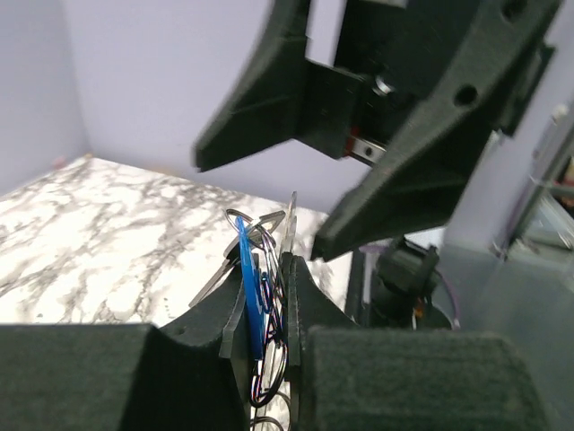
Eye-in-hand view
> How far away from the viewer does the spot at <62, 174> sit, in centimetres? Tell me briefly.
Roughly 81 cm.
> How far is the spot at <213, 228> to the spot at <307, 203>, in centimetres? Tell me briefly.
25 cm or so.
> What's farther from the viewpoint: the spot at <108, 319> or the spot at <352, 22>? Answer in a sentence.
My answer is the spot at <108, 319>.
